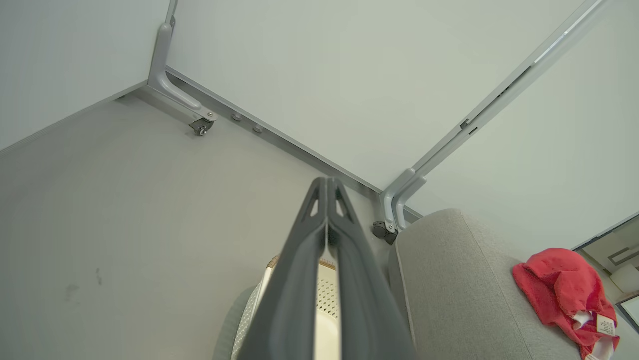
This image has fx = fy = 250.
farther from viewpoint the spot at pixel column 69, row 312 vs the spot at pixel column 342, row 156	spot at pixel column 342, row 156
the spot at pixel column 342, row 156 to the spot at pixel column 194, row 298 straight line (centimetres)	67
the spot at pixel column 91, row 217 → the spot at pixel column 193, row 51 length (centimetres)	56
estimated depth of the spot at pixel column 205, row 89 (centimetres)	84
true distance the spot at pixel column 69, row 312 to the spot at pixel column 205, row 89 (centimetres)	70
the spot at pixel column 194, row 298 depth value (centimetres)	48
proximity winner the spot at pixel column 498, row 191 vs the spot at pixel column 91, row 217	spot at pixel column 91, row 217
